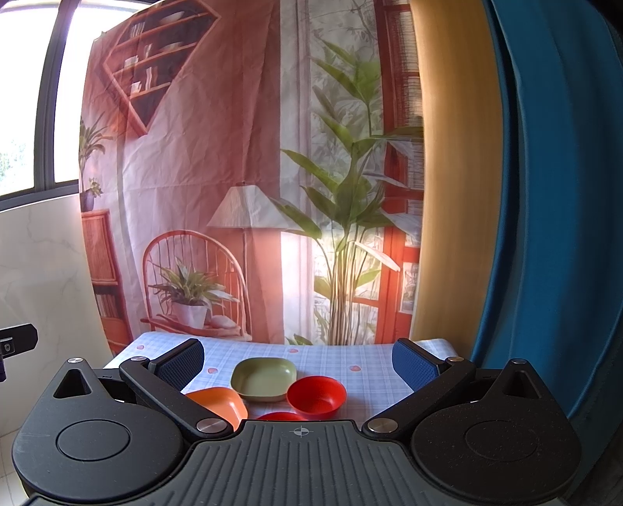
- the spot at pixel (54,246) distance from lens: 925 mm
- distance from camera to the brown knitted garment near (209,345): No brown knitted garment in view
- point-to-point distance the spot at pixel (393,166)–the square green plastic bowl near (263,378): 617 mm
